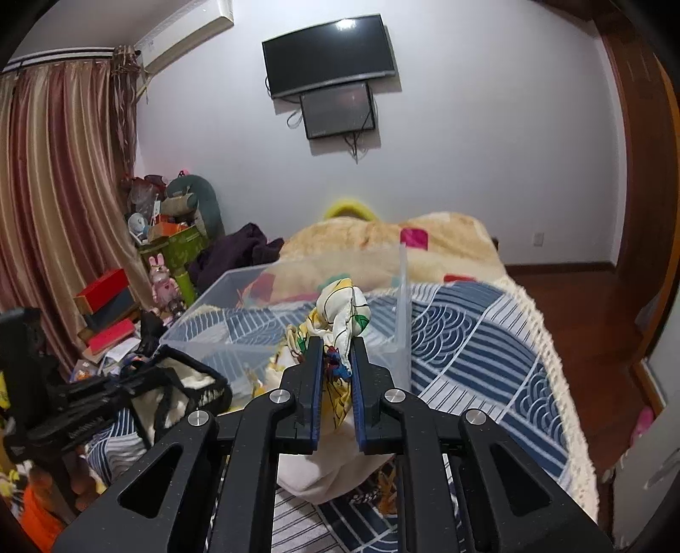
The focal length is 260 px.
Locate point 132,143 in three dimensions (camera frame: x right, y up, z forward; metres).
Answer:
(-1.682, 1.171, 1.501)

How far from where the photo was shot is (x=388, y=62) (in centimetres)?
103.2

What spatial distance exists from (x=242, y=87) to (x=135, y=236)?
127.1 centimetres

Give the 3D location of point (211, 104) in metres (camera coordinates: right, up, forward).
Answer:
(-0.843, 1.244, 1.374)

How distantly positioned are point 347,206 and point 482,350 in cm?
144.0

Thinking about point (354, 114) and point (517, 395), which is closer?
point (517, 395)

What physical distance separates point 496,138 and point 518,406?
1.596m

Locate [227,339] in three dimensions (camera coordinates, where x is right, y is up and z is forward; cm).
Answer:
(-14.6, -7.9, 34.2)

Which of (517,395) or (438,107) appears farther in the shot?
(438,107)

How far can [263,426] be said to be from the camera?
0.063 meters

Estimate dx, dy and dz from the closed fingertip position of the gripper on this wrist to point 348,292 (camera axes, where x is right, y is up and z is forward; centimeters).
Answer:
(0.7, 3.2, 0.4)

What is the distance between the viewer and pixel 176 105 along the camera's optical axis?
1400 mm

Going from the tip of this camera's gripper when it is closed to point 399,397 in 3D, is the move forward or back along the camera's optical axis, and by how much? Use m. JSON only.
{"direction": "back", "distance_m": 0.055}

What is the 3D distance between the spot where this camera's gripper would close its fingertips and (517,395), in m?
0.152

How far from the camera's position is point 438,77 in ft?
3.462

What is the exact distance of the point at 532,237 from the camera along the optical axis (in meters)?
1.354

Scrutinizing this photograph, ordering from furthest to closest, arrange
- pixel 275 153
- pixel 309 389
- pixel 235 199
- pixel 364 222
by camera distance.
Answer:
pixel 235 199, pixel 275 153, pixel 364 222, pixel 309 389

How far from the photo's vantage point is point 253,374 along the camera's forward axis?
21.8 cm

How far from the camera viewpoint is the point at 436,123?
1206 mm

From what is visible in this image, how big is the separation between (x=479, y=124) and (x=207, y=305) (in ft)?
5.257

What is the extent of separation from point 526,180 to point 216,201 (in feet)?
6.723

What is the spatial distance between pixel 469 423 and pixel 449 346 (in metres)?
0.183

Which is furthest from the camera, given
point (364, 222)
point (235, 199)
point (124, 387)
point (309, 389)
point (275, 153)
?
point (235, 199)

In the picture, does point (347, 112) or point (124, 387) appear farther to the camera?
point (347, 112)

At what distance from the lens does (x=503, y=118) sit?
1067mm

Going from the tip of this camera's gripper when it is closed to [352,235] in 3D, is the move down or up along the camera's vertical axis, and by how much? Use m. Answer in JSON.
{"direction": "up", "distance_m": 0.182}

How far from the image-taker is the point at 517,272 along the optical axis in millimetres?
1484
